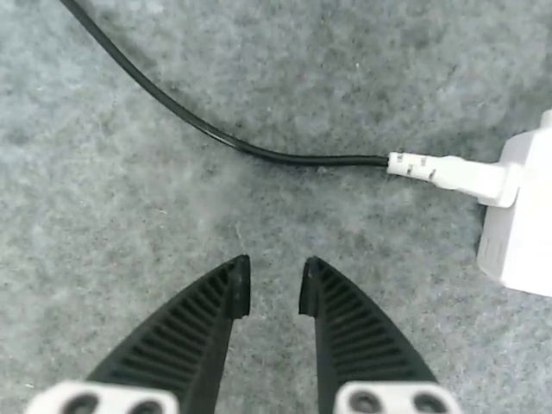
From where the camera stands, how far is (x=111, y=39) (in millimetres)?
132

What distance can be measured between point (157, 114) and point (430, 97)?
0.312ft

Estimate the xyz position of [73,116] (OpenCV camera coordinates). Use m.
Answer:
(-0.069, -0.030, 0.138)

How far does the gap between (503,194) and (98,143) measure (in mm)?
134

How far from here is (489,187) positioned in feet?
0.388

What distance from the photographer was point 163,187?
143mm

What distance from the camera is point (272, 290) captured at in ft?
0.496

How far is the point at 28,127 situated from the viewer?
0.139m

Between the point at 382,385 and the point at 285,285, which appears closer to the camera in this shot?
the point at 382,385

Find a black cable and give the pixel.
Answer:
[216,132]

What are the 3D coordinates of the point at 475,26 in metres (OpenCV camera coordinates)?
(0.068, -0.059, 0.132)

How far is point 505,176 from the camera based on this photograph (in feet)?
0.383

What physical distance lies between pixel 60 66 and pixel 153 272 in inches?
3.13

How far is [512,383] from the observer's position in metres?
0.160

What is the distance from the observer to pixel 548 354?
15.7 centimetres

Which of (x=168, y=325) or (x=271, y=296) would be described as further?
(x=271, y=296)

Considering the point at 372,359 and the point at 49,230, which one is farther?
the point at 49,230

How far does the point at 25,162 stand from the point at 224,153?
0.236 feet
